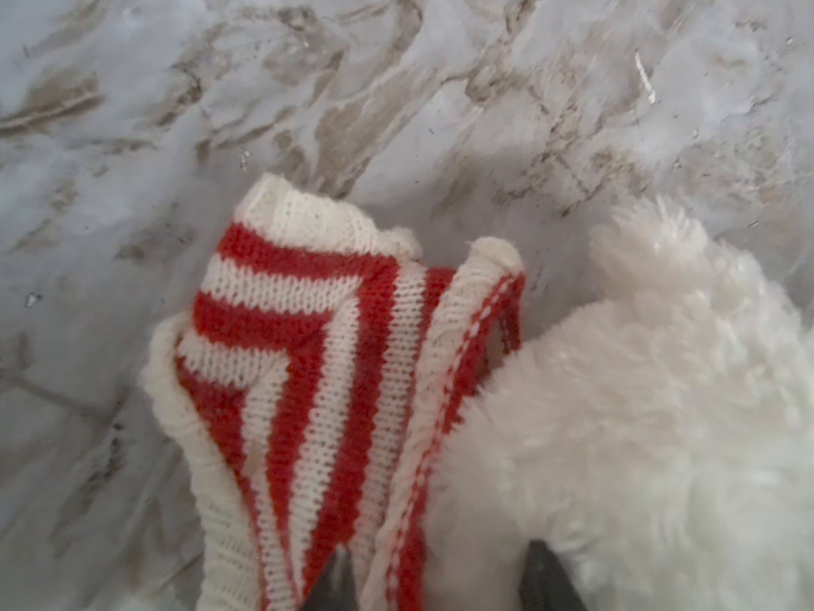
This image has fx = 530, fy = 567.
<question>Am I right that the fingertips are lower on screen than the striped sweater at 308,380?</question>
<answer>Yes.</answer>
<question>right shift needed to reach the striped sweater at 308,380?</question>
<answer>No.</answer>
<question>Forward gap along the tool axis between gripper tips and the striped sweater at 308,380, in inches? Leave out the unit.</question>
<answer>1.7</answer>
